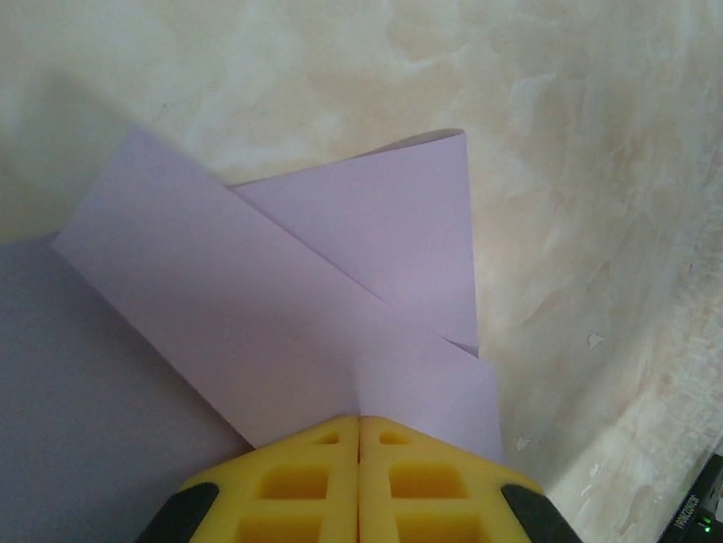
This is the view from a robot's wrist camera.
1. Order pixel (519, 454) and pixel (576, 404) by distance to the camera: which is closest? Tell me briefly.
Pixel (519, 454), I think.
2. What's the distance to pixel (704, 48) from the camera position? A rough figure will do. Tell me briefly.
That's 7 inches.
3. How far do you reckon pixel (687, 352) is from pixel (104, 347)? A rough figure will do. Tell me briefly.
roughly 12 inches
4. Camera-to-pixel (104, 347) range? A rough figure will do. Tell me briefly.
It's about 2 inches away.
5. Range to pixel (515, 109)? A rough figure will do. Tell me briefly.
It's about 4 inches away.
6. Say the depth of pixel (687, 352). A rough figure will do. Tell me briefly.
Estimated at 11 inches.
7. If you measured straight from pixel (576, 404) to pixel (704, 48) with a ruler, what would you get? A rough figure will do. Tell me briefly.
Approximately 6 inches.
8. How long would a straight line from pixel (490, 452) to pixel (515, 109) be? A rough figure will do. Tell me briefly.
4 inches
